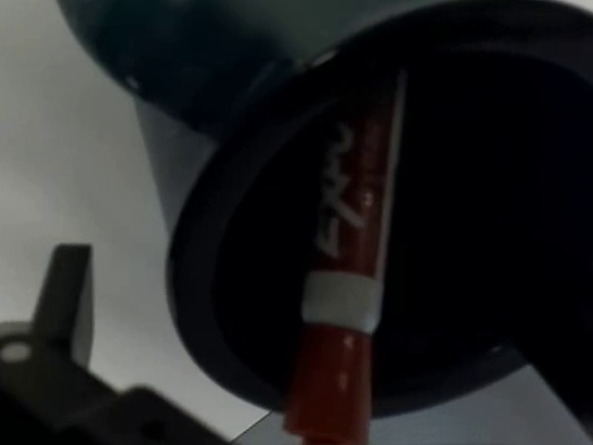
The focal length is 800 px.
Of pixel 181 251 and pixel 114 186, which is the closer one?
pixel 181 251

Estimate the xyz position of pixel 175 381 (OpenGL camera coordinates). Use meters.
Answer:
(-0.048, -0.063, -0.313)

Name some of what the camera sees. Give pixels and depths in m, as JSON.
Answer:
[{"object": "red Expo marker", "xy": [345, 226], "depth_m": 0.185}]

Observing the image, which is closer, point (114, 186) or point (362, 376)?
point (362, 376)

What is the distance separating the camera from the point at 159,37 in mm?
140

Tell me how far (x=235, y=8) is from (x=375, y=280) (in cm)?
7.0

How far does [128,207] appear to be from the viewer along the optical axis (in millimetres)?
255

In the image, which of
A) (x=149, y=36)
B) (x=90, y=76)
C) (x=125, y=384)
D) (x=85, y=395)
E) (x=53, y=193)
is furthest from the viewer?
(x=125, y=384)

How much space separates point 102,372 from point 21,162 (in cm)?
10.1

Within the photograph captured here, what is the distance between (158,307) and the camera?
287 mm

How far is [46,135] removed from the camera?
0.750ft

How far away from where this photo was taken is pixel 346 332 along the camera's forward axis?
0.181 meters

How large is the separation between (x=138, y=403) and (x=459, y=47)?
0.087 m

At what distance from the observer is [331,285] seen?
0.599 feet

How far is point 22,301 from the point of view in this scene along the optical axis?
26.5 centimetres

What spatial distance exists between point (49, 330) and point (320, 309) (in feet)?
0.248

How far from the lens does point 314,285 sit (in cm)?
18.4

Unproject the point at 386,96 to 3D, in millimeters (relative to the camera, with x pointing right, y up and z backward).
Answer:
(21, 30, -195)
